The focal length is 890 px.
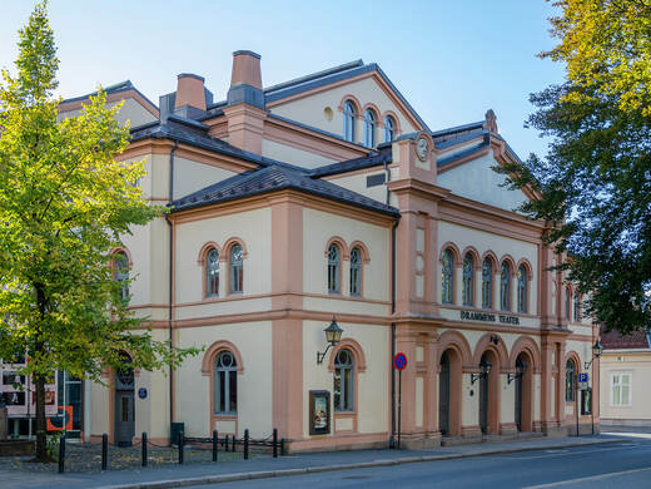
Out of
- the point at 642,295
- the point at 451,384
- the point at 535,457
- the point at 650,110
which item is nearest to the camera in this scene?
the point at 650,110

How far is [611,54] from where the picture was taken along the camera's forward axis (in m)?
18.9

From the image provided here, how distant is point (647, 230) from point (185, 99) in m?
18.5

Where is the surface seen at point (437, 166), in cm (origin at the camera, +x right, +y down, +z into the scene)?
(366, -256, 2916)

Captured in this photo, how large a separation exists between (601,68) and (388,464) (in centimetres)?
1078

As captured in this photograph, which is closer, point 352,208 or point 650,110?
point 650,110

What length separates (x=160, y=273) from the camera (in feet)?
88.9

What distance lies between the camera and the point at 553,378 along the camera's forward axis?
3504 centimetres

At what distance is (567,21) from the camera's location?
790 inches

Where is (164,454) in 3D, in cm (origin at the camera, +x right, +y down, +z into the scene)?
(-414, 540, 2310)

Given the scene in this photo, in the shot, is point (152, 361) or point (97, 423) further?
point (97, 423)

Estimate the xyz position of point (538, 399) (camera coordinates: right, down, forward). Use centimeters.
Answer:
(814, 590, 3399)

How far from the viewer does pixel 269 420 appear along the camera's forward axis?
24.3m

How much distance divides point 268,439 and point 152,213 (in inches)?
284

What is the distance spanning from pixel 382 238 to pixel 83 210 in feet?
34.0

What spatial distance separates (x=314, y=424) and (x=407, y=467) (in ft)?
11.3

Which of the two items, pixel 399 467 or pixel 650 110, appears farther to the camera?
pixel 399 467

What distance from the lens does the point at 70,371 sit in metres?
19.7

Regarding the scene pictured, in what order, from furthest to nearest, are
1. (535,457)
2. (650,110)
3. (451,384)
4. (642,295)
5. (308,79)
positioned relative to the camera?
(308,79) → (451,384) → (535,457) → (642,295) → (650,110)

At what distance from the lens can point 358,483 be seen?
699 inches

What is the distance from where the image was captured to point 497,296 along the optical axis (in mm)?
32181

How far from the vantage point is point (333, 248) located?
26.2 m

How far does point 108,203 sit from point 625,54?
11693 millimetres
